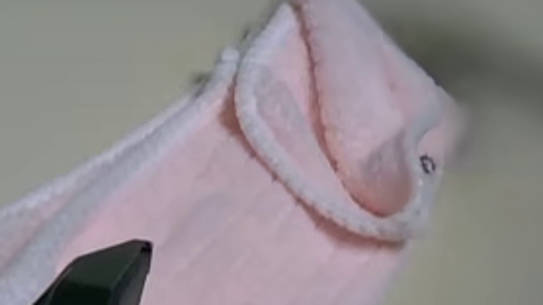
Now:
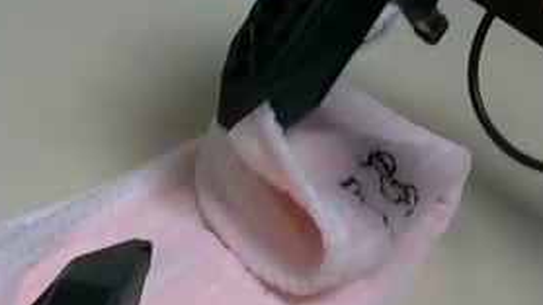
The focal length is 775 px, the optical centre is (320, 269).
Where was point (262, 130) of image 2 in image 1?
moved
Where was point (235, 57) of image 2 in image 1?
moved
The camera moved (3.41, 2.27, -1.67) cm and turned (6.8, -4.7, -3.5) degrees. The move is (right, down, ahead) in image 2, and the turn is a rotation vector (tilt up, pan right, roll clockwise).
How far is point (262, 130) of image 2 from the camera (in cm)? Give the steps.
Same point in image 1: it moved, so can't triangulate
Depth by eye ≈ 29.3 cm
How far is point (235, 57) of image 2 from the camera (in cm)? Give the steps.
Same point in image 1: it moved, so can't triangulate
Depth by eye ≈ 29.5 cm
